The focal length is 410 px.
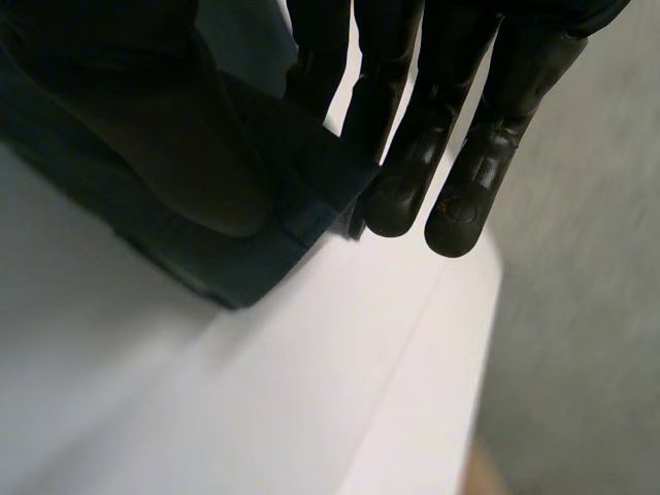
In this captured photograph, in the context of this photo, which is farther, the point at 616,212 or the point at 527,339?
the point at 527,339

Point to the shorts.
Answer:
(258,259)

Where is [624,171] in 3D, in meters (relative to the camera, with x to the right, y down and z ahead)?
(0.434, -0.105, 0.585)

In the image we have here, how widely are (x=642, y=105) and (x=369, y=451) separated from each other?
0.57 meters

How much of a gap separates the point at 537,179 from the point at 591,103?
12.7cm

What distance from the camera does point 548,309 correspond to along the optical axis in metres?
0.73

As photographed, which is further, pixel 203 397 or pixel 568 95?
pixel 568 95

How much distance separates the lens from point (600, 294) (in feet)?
2.21

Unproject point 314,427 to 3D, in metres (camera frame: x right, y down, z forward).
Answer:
(-0.008, 0.123, 0.271)

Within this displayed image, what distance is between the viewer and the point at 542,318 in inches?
29.04

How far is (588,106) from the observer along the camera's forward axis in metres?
0.57

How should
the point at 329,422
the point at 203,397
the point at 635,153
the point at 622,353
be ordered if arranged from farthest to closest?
the point at 622,353 > the point at 635,153 > the point at 329,422 > the point at 203,397

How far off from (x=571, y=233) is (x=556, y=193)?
7.4 cm

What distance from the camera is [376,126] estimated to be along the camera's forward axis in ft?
0.47

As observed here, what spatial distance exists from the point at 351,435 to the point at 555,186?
53.0 centimetres

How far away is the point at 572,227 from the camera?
64.8cm

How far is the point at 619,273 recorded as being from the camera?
2.124ft

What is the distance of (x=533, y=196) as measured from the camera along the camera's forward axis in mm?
653
